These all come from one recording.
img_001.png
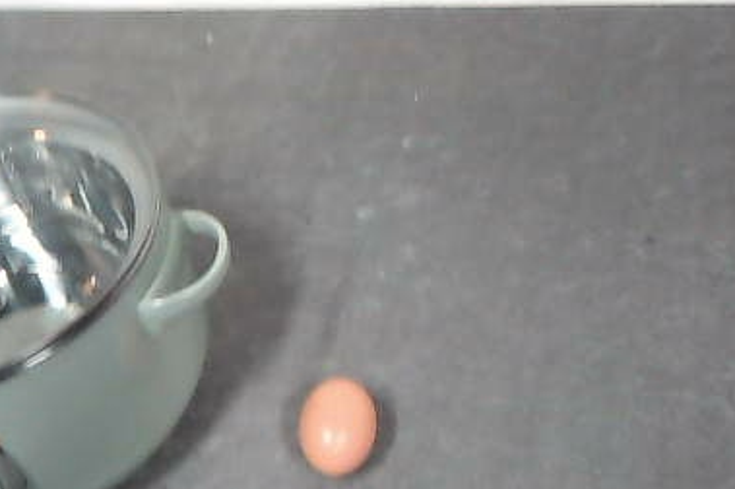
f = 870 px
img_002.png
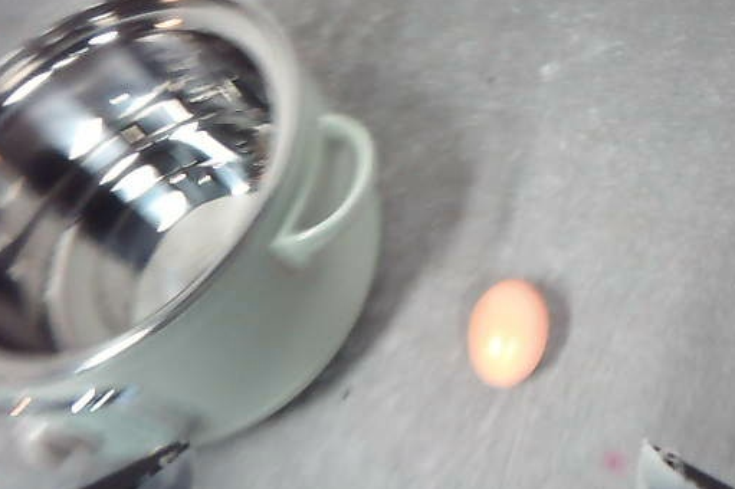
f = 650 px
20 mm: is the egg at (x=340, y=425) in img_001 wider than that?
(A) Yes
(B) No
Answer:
(A) Yes
